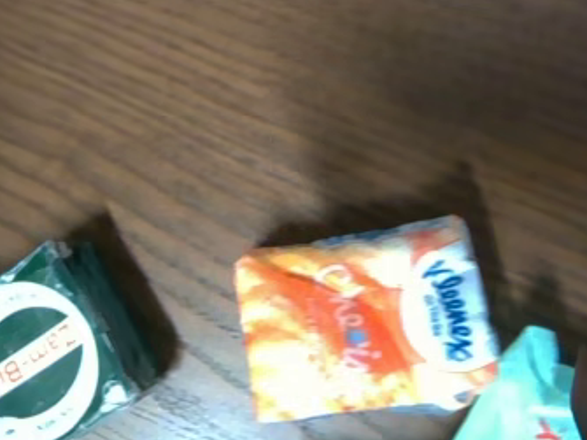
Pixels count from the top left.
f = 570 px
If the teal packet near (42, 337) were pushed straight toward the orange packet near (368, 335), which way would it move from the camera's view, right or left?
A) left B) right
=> B
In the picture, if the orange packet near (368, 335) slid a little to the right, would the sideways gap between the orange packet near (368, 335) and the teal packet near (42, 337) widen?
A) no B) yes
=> B
